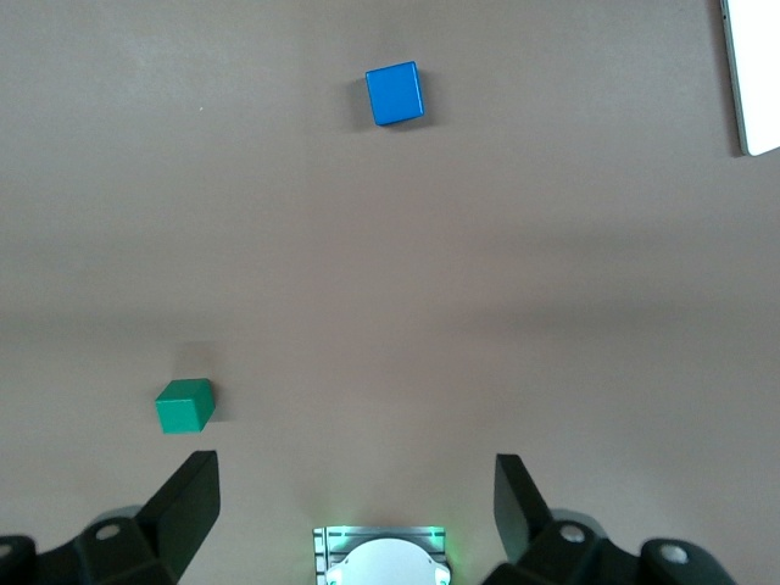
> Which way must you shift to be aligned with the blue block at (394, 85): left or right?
From what I can see, right.
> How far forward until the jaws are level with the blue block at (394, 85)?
That'd be 316 millimetres.
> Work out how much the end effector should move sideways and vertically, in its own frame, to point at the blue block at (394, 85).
You'd move 15 millimetres right and 225 millimetres up.
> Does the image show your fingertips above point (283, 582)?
Yes.
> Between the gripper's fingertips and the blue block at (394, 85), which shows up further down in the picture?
In the picture, the gripper's fingertips appear further down.
